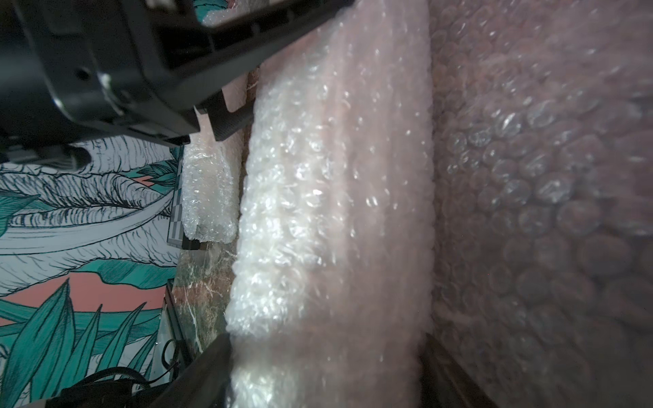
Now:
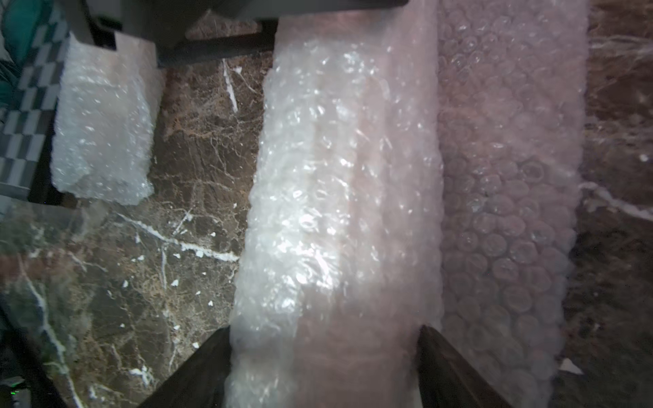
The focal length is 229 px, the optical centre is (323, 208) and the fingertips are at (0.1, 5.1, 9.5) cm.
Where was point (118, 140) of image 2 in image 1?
[214, 195]
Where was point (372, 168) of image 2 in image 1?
[335, 167]
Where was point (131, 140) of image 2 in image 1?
[221, 192]
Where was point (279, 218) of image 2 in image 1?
[254, 229]
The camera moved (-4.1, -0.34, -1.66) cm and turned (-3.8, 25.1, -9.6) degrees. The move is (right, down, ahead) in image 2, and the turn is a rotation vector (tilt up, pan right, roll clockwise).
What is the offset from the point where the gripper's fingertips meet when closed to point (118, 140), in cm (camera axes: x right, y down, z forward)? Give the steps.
Same point in image 1: (214, 195)
Lens distortion: small
With the camera's turn undone = (214, 195) rotated by (3.8, -25.1, 9.6) degrees = (51, 134)
Parallax in x = 51 - 118 = -67 px
Pixels from centre = 51 - 323 = -272 px
Depth = (focal length * move right - pixels from centre * move ahead) / parallax = (229 * (-4.1) - (-272) * (-1.66)) / (-67) = (-938.9 - 451.52) / (-67) = -1390.42 / (-67) = 20.8 cm
Right of the camera: about -18.6 cm
Down from the camera: about -5.8 cm
Offset = (right, down, depth) - fingertips = (-18.6, -5.8, 20.8) - (0.1, 5.1, 9.5) = (-18.7, -10.9, 11.3) cm
Between the fingers? no
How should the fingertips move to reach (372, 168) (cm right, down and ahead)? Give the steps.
Same point in image 1: (335, 167)
Lens distortion: small
With the camera's turn undone = (335, 167) rotated by (3.8, -25.1, 9.6) degrees = (239, 141)
Parallax in x = 239 - 372 = -133 px
Pixels from centre = 239 - 323 = -84 px
Depth = (focal length * move right - pixels from centre * move ahead) / parallax = (229 * (-4.1) - (-84) * (-1.66)) / (-133) = (-938.9 - 139.44) / (-133) = -1078.34 / (-133) = 8.1 cm
Right of the camera = (x - centre x) * depth / focal length = (372 - 323) * 8.1 / 229 = 1.7 cm
Down from the camera = (y - centre y) * depth / focal length = (168 - 208) * 8.1 / 229 = -1.4 cm
Offset = (right, down, depth) - fingertips = (1.7, -1.4, 8.1) - (0.1, 5.1, 9.5) = (1.6, -6.5, -1.4) cm
Between the fingers? no
